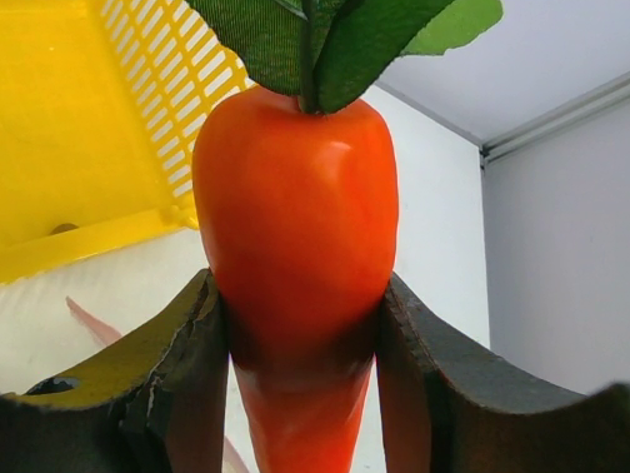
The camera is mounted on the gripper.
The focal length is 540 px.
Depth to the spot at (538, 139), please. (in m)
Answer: Around 0.845 m.
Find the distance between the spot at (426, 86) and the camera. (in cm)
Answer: Around 79.8 cm.
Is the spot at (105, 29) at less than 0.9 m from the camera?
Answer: Yes.
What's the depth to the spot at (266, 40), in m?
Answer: Around 0.089 m.
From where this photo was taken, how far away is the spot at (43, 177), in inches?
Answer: Around 18.7 in.
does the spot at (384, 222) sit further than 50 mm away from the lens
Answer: Yes.
